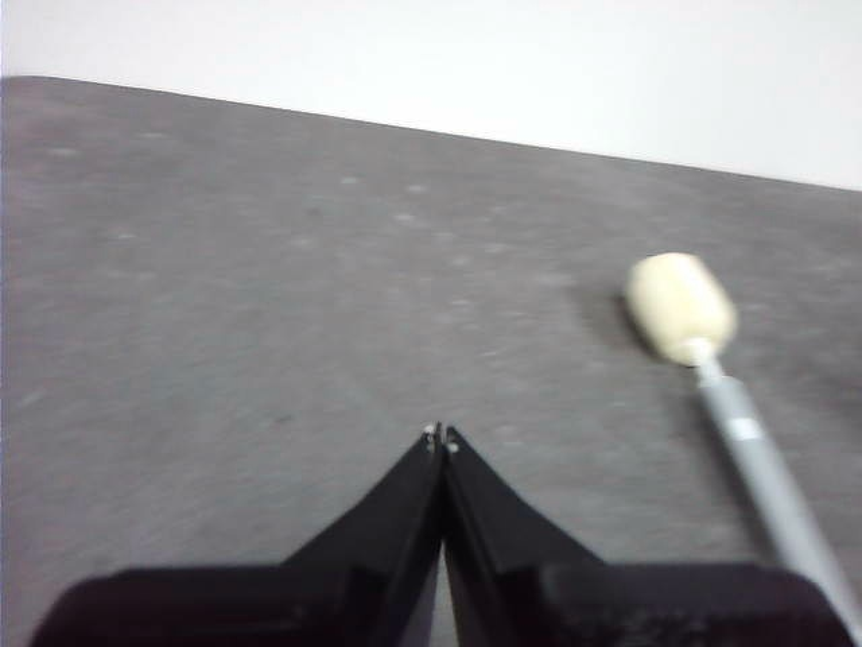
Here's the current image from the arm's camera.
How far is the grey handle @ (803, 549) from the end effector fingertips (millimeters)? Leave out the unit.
240
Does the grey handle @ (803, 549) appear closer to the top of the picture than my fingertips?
no
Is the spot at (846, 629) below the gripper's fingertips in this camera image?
yes
